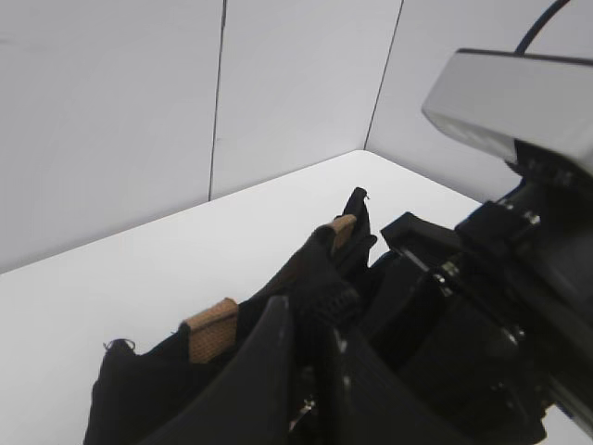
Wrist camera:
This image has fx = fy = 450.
Q: What's the z-distance of pixel x=189, y=298 from the camera?
A: Looks like 0.461 m.
Q: So how far away from us is pixel x=82, y=145 in this picture?
A: 0.461 m or so.
Q: What's the camera's distance to pixel x=19, y=97?
A: Roughly 0.398 m.
Q: Of pixel x=188, y=56 and pixel x=82, y=93, which sits deeper in the scene?
A: Pixel x=188, y=56, by depth.
Q: Using depth, how far is pixel x=82, y=145 from pixel x=82, y=93?
A: About 0.053 m.
Q: Depth estimate for pixel x=397, y=32, please.
A: Roughly 0.818 m from the viewpoint.
Q: how far is pixel x=189, y=298 from pixel x=19, y=97 in real life
A: It's about 0.237 m.
Q: What's the depth to pixel x=473, y=191?
A: About 0.832 m.
